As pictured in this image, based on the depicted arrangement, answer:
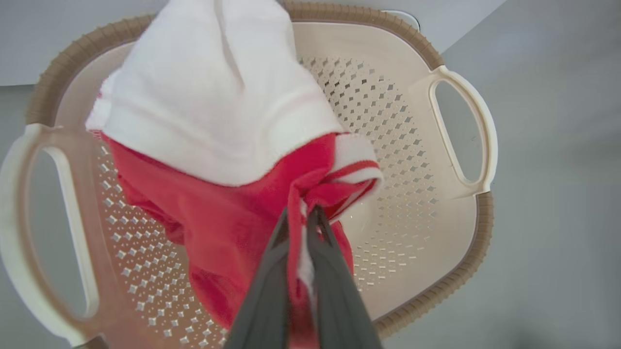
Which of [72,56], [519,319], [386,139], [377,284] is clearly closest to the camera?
[72,56]

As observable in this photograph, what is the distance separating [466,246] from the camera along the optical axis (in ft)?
0.556

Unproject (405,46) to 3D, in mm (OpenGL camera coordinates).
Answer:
(79, 100, -192)

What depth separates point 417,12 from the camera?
214 mm

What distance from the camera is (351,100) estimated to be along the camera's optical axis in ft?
0.856

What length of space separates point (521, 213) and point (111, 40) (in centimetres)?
54.1

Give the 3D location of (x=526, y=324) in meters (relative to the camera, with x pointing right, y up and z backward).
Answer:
(0.334, -0.240, -0.341)

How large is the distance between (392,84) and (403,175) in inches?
3.47

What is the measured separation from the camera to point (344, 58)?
222 mm

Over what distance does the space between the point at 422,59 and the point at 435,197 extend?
11.5 cm

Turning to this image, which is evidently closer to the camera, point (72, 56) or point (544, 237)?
point (72, 56)

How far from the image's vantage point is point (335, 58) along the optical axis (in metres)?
0.223

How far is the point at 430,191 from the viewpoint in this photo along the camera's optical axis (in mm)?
209

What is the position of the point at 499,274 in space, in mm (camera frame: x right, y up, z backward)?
(284, -159, -342)

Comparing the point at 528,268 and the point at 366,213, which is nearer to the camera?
the point at 366,213

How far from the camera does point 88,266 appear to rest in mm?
121

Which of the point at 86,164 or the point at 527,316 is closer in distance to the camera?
the point at 86,164

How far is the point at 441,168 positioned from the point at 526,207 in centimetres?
31.6

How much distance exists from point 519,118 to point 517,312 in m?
0.327

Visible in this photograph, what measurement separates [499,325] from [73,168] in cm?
50.7

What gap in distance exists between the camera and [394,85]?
0.710 feet

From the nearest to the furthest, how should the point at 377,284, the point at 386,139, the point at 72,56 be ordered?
the point at 72,56 < the point at 377,284 < the point at 386,139

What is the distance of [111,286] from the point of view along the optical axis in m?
0.132
